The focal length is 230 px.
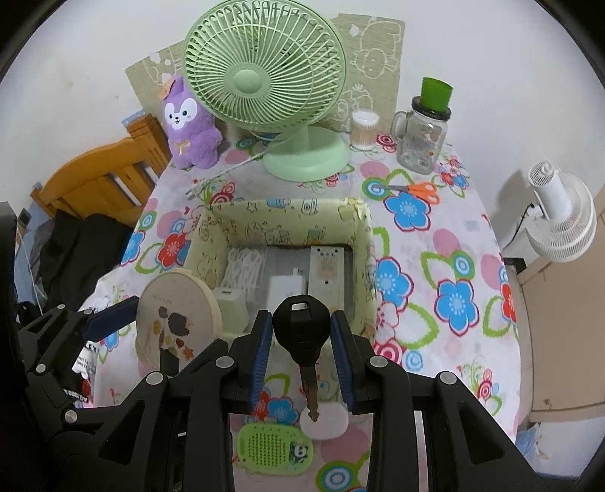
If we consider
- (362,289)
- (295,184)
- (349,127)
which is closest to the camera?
(362,289)

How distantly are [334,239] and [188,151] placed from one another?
36.9 cm

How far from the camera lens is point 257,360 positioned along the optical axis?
82 millimetres

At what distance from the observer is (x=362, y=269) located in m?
0.231

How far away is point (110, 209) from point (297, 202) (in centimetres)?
89.7

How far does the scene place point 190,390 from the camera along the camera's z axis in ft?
0.218

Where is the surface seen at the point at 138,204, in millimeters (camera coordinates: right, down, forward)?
(-613, -204, 706)

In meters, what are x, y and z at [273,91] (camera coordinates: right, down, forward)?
(-0.032, -0.199, 0.224)

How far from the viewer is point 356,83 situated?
37.2 centimetres

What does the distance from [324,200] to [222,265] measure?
6.32 inches

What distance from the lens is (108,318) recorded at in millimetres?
116

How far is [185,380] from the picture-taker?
0.231 ft

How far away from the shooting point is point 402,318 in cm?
27.9

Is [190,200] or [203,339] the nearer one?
[203,339]

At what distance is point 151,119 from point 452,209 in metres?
0.692

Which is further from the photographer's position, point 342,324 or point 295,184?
point 295,184

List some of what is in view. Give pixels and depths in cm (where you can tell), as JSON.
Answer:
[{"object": "box", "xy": [287, 212], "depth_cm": 26.6}, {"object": "white round puff", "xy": [325, 419], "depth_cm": 21.8}, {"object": "black-headed key", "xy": [300, 329], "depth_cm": 11.8}, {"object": "flowered tablecloth", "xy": [435, 265], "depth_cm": 30.8}, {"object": "glass mug", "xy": [424, 136]}, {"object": "purple plush", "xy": [188, 125], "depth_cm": 37.7}]

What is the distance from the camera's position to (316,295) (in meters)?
0.277
